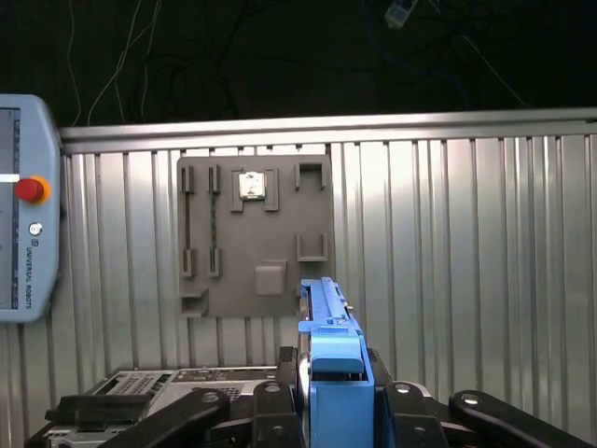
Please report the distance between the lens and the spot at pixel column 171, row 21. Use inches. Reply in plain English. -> From where the picture was taken, the spot at pixel column 171, row 21 is about 52.3 inches away.
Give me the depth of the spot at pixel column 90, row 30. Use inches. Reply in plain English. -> Relative to the camera, the spot at pixel column 90, row 30 sits at a depth of 52.6 inches.
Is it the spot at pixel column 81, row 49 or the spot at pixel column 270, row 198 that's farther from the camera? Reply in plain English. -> In terms of distance to the camera, between the spot at pixel column 81, row 49 and the spot at pixel column 270, row 198 the larger belongs to the spot at pixel column 81, row 49.
